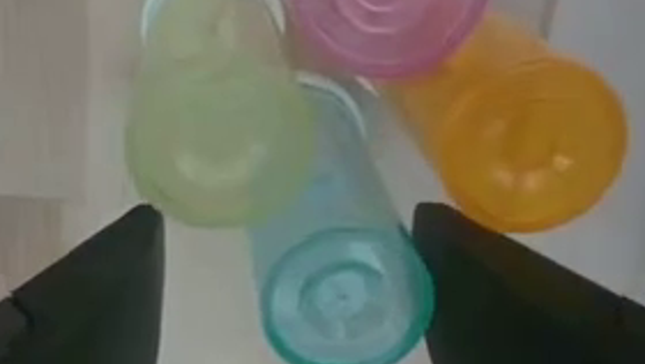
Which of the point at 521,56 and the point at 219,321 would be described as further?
the point at 219,321

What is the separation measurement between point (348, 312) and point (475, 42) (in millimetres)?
38

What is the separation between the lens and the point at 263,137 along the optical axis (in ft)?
0.277

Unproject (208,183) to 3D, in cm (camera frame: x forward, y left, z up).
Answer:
(8.6, 1.3, 0.0)

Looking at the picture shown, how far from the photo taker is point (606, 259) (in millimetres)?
176

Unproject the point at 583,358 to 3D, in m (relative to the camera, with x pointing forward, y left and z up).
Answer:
(0.071, -0.022, -0.015)

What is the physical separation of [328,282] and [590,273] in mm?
101

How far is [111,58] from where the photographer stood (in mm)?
139

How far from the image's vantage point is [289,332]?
96 millimetres

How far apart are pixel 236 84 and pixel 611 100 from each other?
4.4cm

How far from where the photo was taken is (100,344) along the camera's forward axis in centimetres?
7.0

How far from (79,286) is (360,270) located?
3.4 centimetres

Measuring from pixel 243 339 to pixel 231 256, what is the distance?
0.021m

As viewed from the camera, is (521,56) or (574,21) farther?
(574,21)

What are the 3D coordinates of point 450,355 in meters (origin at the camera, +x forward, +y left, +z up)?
(0.099, -0.015, -0.021)

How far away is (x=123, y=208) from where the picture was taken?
153 mm

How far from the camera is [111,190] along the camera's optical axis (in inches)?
5.94

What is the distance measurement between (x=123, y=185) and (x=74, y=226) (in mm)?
14

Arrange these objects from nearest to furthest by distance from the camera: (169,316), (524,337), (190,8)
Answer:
(524,337) < (190,8) < (169,316)

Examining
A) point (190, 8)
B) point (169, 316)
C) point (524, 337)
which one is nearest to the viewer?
point (524, 337)

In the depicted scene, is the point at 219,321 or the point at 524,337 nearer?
the point at 524,337

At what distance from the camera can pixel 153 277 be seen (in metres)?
0.093

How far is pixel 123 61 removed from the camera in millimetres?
140
